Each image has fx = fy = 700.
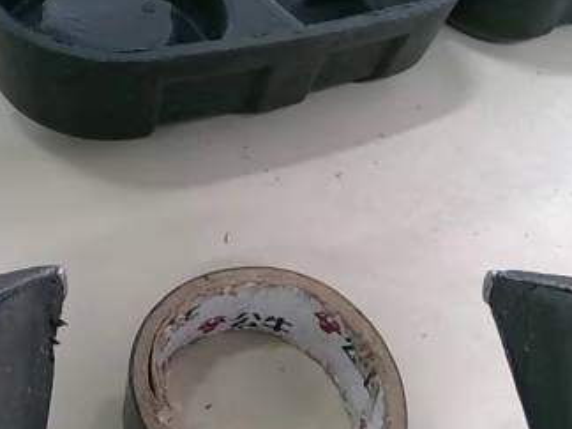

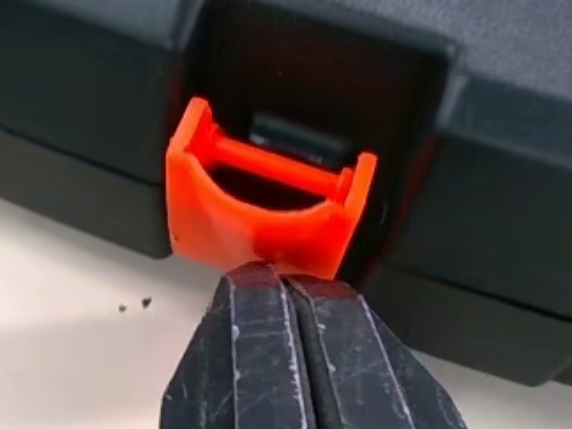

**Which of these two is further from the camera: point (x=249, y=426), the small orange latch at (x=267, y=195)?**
small orange latch at (x=267, y=195)

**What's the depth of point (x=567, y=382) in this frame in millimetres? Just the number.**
127

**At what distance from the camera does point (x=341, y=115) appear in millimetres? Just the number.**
101

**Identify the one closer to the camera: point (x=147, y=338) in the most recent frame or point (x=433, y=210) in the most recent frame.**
point (x=433, y=210) in the most recent frame

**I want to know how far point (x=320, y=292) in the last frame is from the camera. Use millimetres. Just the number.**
87

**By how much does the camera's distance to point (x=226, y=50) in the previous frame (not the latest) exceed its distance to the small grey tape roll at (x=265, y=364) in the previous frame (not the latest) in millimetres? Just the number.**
20

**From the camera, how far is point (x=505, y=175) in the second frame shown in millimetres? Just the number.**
91

